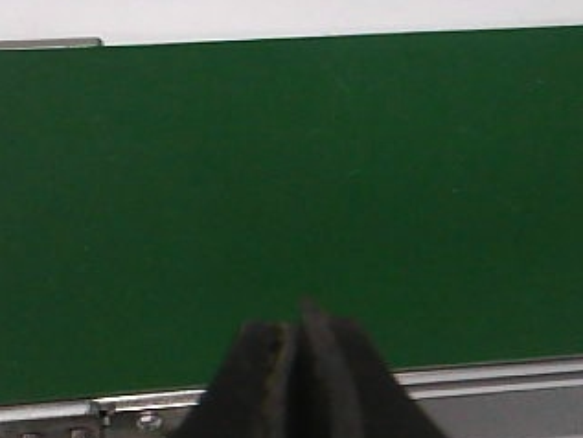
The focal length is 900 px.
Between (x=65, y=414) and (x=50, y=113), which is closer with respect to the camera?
(x=65, y=414)

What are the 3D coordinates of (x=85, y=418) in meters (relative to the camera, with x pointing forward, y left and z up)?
(0.281, 0.063, -0.061)

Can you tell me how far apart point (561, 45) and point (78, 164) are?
8.05 inches

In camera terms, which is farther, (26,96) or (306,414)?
(26,96)

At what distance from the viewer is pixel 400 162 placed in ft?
1.113

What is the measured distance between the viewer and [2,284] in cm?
30.3

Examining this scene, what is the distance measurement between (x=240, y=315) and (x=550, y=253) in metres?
0.112

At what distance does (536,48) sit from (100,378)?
0.727 ft

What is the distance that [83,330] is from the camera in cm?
29.5

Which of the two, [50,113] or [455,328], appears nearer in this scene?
[455,328]

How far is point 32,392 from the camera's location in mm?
282

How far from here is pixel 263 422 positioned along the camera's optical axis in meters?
0.088

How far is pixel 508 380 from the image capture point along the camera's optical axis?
0.992ft

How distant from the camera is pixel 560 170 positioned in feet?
1.119

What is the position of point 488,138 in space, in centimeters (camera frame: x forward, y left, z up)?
(34.8, -7.6, 3.1)

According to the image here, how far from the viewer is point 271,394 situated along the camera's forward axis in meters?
0.094

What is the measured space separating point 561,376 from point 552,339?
1.3 cm
